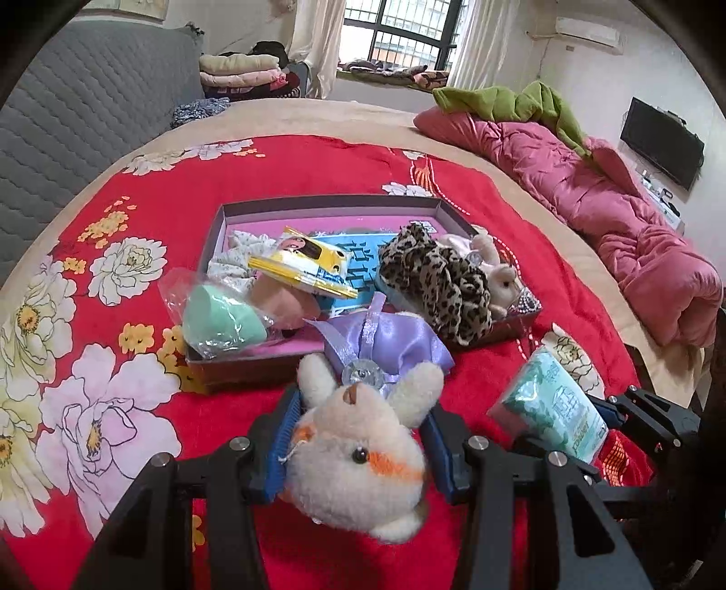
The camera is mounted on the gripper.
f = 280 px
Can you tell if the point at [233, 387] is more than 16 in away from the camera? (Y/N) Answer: N
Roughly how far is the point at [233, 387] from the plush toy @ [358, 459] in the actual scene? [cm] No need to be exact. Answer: approximately 13 cm
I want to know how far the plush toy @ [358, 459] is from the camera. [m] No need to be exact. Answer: approximately 0.08 m
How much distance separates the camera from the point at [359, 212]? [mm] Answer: approximately 349 mm
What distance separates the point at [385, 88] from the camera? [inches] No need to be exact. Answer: approximately 80 in
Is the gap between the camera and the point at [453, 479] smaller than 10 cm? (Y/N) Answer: Y
